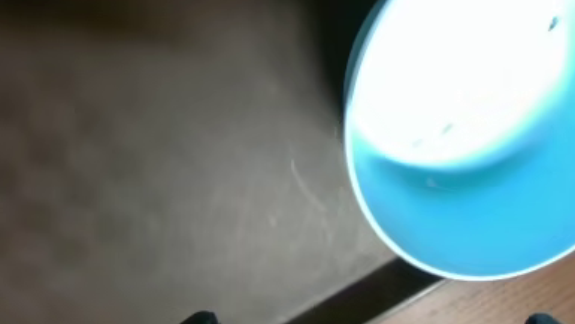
The estimated depth of pixel (344, 230) from the camera is 0.20 meters.
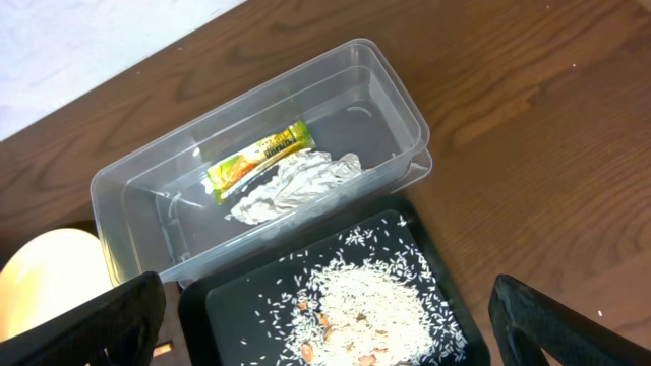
The estimated depth of pixel (237, 226) from the camera is 0.39 meters.
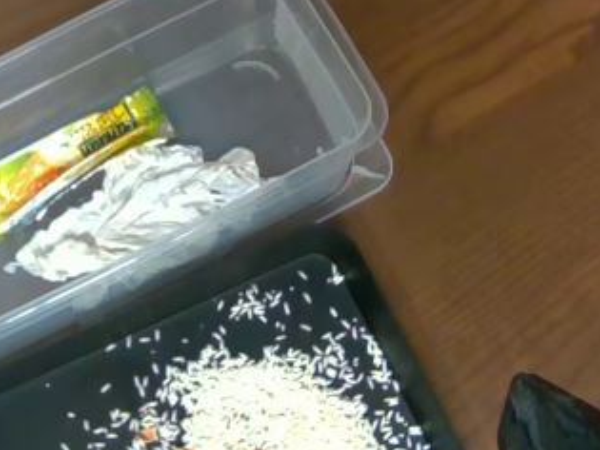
The estimated depth of pixel (233, 239) from the camera is 0.36 meters.
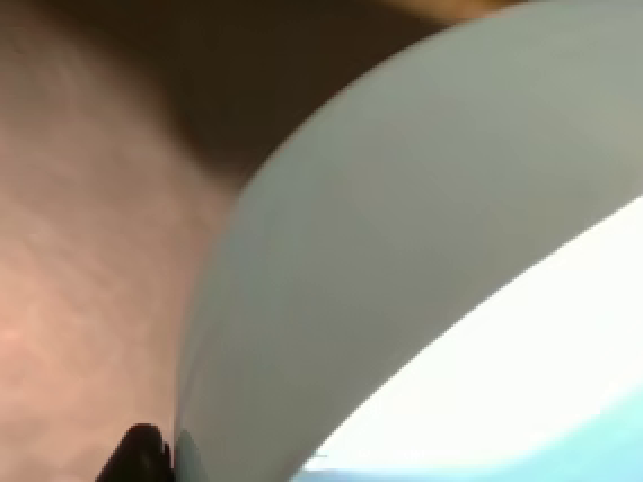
The estimated depth of pixel (30, 435) from the camera is 0.17 meters.
